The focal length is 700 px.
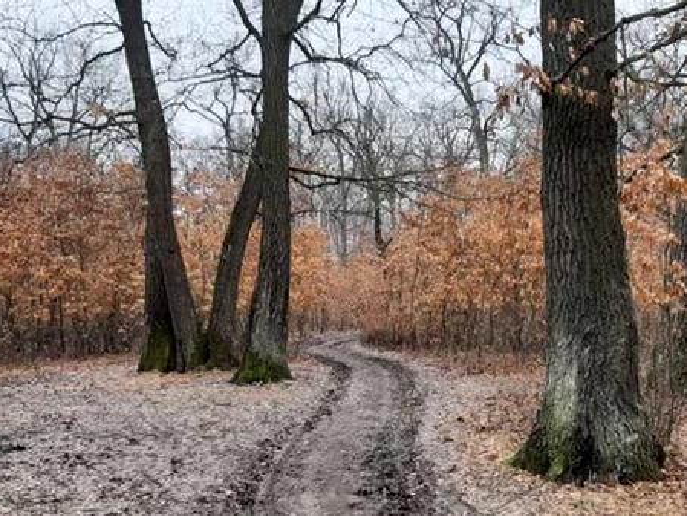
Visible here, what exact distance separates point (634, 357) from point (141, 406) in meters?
7.07

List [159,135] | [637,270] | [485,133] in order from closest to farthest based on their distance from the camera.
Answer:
[485,133], [637,270], [159,135]

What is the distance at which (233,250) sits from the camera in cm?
1475

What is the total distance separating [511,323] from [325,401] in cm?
749

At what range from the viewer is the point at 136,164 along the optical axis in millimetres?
19574

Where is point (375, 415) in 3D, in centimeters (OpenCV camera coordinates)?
(45, 215, 957)

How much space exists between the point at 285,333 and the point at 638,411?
7.80m

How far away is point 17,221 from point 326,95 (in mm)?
8601

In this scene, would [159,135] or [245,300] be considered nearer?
[159,135]

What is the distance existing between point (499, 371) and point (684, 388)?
6498 millimetres

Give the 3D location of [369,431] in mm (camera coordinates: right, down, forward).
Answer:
(323, 2105, 8540)

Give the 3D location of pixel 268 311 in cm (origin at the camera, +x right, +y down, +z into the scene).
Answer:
(-131, 94, 1249)

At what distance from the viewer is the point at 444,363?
16426 mm

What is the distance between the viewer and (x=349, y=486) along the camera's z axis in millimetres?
6225

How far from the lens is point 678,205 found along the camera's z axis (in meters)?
8.80

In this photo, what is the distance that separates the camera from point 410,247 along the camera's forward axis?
1971 cm

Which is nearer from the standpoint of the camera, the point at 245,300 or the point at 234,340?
the point at 234,340

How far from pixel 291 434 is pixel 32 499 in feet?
10.5

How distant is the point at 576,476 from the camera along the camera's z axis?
564cm

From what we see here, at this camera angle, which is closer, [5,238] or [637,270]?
[637,270]

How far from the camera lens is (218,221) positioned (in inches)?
807

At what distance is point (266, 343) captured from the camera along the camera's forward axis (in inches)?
489

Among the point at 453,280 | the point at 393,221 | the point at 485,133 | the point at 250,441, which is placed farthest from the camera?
the point at 393,221
